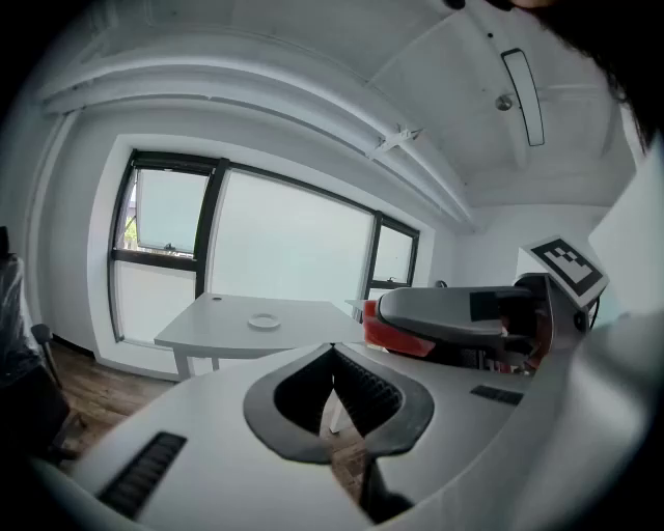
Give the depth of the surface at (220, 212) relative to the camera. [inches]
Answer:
about 41.0 in
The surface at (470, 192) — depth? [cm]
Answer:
about 201.7 cm
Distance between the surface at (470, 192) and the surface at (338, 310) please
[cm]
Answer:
about 297.6 cm
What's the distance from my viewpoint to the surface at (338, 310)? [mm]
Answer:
about 987 mm
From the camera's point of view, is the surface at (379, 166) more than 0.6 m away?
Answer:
yes
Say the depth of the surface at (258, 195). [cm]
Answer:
about 116.4 cm
